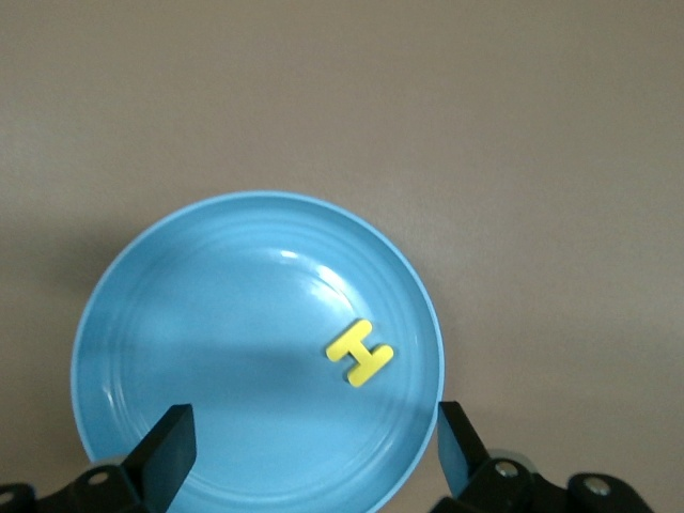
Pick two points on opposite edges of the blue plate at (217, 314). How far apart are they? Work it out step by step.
Actual span ≈ 19.5 cm
Edge pixels: (74, 352), (442, 352)
Apparent span = 442 - 74 = 368 px
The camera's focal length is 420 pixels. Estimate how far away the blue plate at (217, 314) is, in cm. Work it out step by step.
Distance from the camera = focal length × actual span / apparent span = 420 × 19.5 / 368 = 22.3 cm
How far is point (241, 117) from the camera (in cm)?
24.5
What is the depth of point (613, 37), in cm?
27.7
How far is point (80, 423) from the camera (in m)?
0.209
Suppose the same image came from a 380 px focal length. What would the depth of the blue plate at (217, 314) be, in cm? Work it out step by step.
Distance from the camera = focal length × actual span / apparent span = 380 × 19.5 / 368 = 20.1 cm
